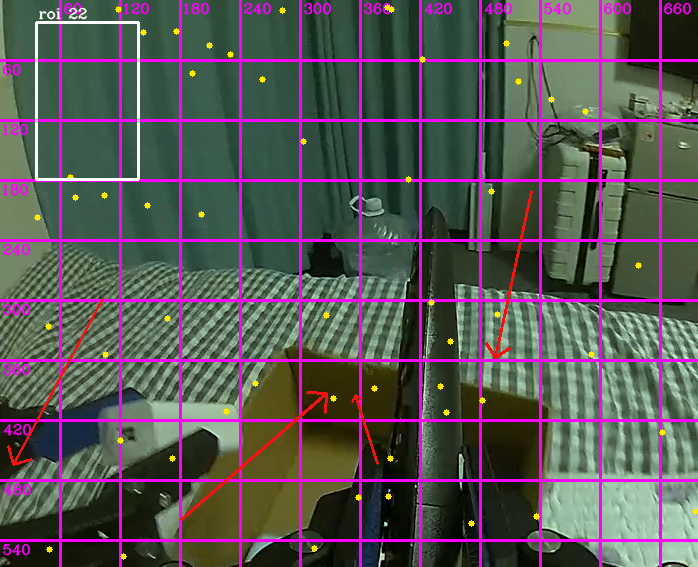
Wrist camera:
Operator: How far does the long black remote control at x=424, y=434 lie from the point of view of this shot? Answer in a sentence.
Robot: The long black remote control at x=424, y=434 sits 10.5 cm from the camera.
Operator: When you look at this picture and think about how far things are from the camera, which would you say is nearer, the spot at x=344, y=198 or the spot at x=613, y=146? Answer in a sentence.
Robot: Looking at the spot at x=344, y=198 and the spot at x=613, y=146, what sits nearer the lens is the spot at x=613, y=146.
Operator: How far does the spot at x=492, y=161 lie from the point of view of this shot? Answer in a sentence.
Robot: In camera coordinates, the spot at x=492, y=161 has a depth of 206.1 cm.
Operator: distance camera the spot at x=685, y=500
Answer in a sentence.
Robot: Along the camera's viewing axis, the spot at x=685, y=500 is 27.8 cm out.
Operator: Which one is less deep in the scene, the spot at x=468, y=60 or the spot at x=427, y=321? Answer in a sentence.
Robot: Of the spot at x=468, y=60 and the spot at x=427, y=321, the camera is closer to the spot at x=427, y=321.
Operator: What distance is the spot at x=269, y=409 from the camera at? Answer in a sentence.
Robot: Relative to the camera, the spot at x=269, y=409 sits at a depth of 35.1 cm.
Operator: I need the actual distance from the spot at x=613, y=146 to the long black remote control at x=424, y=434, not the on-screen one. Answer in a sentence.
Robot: The distance from the spot at x=613, y=146 to the long black remote control at x=424, y=434 is 176.2 cm.
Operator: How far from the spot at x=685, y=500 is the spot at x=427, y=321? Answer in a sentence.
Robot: The distance of the spot at x=427, y=321 from the spot at x=685, y=500 is about 36.0 cm.
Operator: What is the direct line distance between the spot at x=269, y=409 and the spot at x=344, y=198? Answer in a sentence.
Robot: Between the spot at x=269, y=409 and the spot at x=344, y=198, the distance is 211.8 cm.
